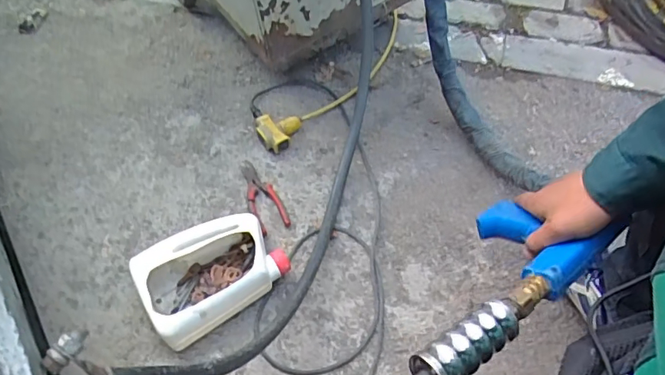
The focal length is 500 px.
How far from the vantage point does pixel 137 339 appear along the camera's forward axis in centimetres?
83.7

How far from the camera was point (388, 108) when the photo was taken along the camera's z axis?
1093mm

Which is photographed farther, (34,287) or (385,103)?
(385,103)

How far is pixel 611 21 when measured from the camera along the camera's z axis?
1.185 m

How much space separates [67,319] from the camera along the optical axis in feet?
2.842

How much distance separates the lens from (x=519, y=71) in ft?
3.704

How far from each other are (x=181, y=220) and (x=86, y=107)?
1.367 ft

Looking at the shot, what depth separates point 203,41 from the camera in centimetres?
127.3

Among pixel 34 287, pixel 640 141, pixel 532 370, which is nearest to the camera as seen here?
pixel 640 141

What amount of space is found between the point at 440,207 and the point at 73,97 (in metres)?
0.887

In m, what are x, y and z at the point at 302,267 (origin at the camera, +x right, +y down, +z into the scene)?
(-0.054, 0.144, 0.902)

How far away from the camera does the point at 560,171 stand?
0.987 metres

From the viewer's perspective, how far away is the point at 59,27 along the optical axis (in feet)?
4.456

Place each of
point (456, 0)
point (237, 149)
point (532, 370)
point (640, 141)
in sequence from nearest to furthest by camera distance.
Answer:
1. point (640, 141)
2. point (532, 370)
3. point (237, 149)
4. point (456, 0)

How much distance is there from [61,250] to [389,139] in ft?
2.227

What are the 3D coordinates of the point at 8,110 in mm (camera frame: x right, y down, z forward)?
(-754, -180, 1173)

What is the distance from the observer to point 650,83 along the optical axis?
3.563ft

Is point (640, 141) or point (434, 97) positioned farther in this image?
point (434, 97)

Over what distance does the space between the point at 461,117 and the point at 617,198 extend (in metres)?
0.534

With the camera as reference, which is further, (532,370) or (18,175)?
(18,175)

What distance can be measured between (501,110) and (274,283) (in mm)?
599

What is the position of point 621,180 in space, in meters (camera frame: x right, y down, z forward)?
(0.279, -0.007, 0.486)

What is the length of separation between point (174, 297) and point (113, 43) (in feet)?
2.457
